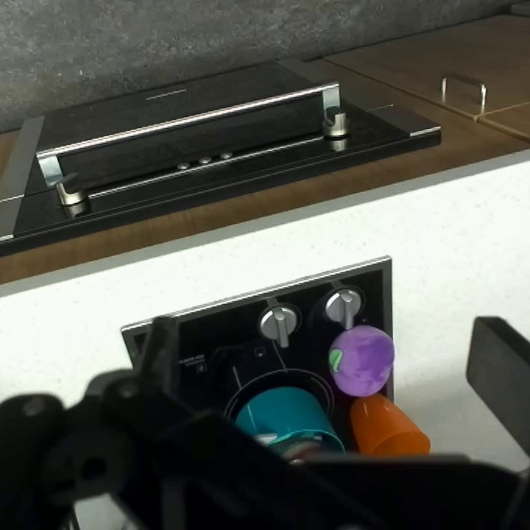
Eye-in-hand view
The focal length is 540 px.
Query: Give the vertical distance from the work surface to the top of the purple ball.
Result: About 6.6 centimetres
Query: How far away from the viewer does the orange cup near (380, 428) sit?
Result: About 61.4 centimetres
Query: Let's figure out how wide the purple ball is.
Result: About 6.7 centimetres
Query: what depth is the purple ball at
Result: About 56.6 centimetres
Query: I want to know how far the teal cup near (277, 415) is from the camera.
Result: About 59.4 centimetres
